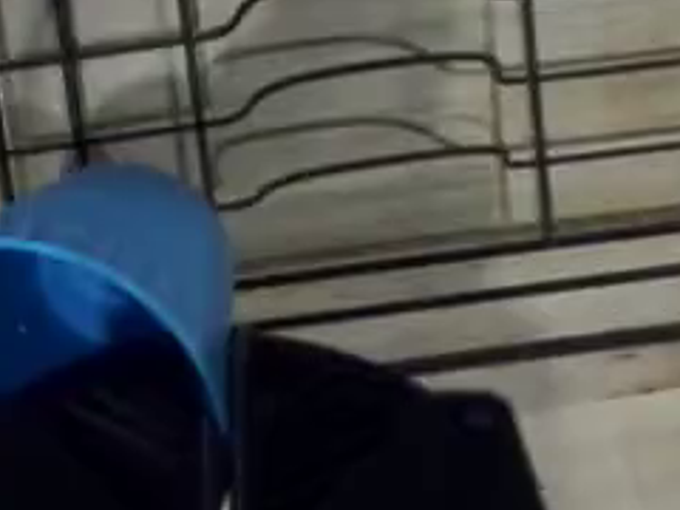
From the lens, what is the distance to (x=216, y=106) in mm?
346

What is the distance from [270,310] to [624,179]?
130 millimetres

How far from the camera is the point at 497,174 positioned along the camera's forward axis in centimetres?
36.6

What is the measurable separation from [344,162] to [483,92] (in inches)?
2.07

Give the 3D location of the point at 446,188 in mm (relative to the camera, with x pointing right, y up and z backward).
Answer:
(35, 23, -364)

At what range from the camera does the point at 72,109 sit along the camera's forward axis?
0.34 meters

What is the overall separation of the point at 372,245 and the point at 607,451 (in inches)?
4.55

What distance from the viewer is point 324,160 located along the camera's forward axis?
14.00 inches

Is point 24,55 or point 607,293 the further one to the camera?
point 607,293

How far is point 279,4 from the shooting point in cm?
34.5

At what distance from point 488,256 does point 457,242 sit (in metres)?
0.01

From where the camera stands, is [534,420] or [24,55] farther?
[534,420]

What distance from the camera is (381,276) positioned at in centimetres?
36.5

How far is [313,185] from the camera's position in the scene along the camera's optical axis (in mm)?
356

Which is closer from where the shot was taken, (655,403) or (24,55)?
(24,55)

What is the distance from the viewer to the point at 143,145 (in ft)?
1.13

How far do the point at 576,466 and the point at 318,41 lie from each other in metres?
0.18

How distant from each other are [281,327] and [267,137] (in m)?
0.07

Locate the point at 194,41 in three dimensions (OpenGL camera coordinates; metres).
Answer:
(-0.049, 0.071, -0.340)

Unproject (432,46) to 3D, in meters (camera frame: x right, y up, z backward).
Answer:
(0.030, 0.070, -0.355)

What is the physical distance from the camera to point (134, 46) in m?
0.34
